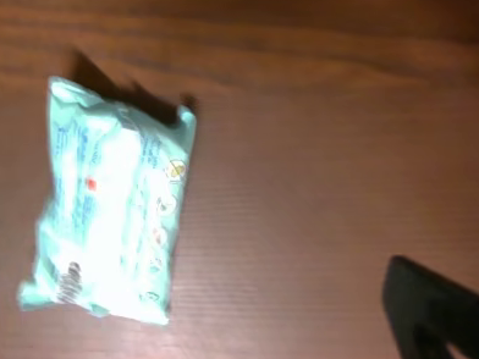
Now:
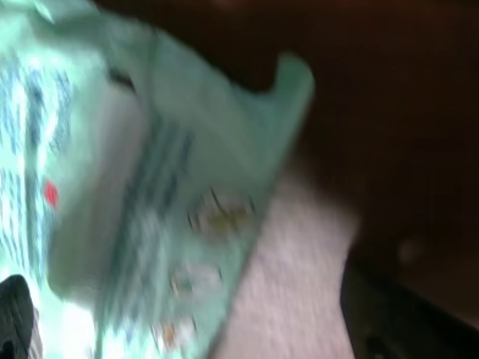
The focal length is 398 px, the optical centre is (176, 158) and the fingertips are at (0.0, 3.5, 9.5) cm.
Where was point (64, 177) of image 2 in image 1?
[99, 174]
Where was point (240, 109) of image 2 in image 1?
[167, 132]
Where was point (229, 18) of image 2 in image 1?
[155, 98]
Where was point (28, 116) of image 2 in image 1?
[80, 149]
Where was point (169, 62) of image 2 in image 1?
[137, 117]
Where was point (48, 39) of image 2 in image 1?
[89, 114]
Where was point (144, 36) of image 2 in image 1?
[126, 108]
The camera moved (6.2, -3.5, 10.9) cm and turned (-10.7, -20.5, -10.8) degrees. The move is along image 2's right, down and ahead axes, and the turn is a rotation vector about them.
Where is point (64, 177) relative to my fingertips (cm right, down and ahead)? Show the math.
In image 1: (99, 174)
Lens distortion: small
Corrected for the turn = (99, 174) rotated by (10.7, 20.5, 10.8) degrees = (248, 98)
Parallax in x = 248 - 64 = 184 px
Pixels from centre = 248 - 176 = 72 px
Depth = (focal length · move right - pixels from centre · move ahead) / parallax = (398 · 6.2 - 72 · 10.9) / 184 = (2467.6 - 784.8) / 184 = 1682.8 / 184 = 9.1 cm
Right of the camera = (x - centre x) · depth / focal length = (64 - 176) · 9.1 / 398 = -2.6 cm
Down from the camera = (y - centre y) · depth / focal length = (177 - 158) · 9.1 / 398 = 0.4 cm
From the fingertips = (right, down, depth) - fingertips = (-2.6, 0.4, 9.1) - (0.0, 3.5, 9.5) = (-2.6, -3.1, -0.4) cm
Would closing now pinch that exact spot? no
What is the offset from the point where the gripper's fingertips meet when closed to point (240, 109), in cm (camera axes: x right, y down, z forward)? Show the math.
In image 1: (167, 132)
Lens distortion: small
Corrected for the turn = (167, 132) rotated by (10.7, 20.5, 10.8) degrees = (330, 64)
Parallax in x = 330 - 240 = 90 px
Pixels from centre = 330 - 176 = 154 px
Depth = (focal length · move right - pixels from centre · move ahead) / parallax = (398 · 6.2 - 154 · 10.9) / 90 = (2467.6 - 1678.6) / 90 = 789 / 90 = 8.8 cm
Right of the camera = (x - centre x) · depth / focal length = (240 - 176) · 8.8 / 398 = 1.4 cm
Down from the camera = (y - centre y) · depth / focal length = (109 - 158) · 8.8 / 398 = -1.1 cm
From the fingertips = (right, down, depth) - fingertips = (1.4, -1.1, 8.8) - (0.0, 3.5, 9.5) = (1.4, -4.6, -0.7) cm
Would closing now pinch that exact spot? no
